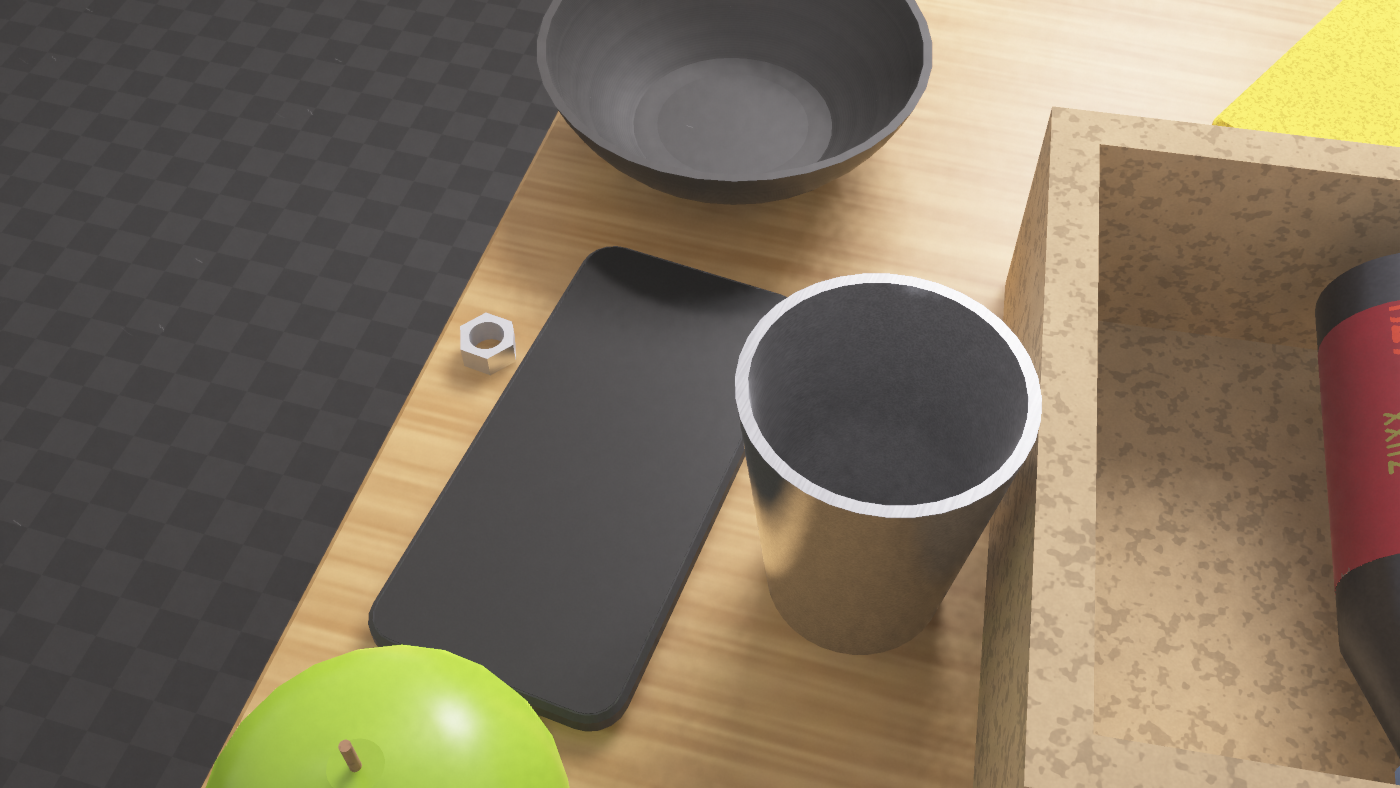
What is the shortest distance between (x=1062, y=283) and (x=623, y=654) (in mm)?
147

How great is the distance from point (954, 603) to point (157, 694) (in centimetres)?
100.1

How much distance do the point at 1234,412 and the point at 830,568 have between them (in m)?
0.161

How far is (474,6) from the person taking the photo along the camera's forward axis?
1.761 metres

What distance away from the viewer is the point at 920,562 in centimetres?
31.5

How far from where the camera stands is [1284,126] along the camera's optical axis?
0.435 m

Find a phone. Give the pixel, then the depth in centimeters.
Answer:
[585, 490], 38.9 centimeters

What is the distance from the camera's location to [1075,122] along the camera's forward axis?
0.382 meters

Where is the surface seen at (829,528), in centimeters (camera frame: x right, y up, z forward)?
(2.9, -3.0, 30.4)

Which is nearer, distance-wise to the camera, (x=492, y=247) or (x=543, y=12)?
(x=492, y=247)

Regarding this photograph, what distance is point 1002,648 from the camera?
0.327 m

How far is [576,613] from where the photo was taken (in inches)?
14.39

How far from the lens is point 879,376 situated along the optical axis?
1.163 feet

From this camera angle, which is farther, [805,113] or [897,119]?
[805,113]

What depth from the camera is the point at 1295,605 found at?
0.372 meters

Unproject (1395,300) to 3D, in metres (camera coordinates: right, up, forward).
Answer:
(0.180, 0.024, 0.355)

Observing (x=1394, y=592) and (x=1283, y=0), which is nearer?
(x=1394, y=592)

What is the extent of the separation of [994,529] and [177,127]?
1473mm

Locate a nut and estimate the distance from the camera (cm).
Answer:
(481, 333), 42.9 cm
